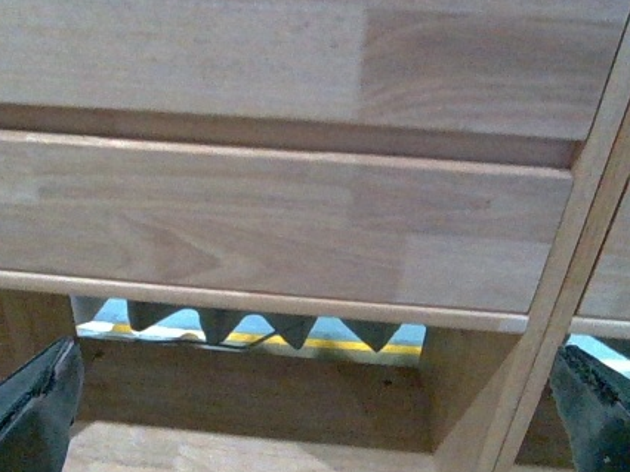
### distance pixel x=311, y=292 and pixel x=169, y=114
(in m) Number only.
0.189

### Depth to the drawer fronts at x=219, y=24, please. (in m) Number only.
0.392

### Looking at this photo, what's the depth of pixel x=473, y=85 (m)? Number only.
0.409

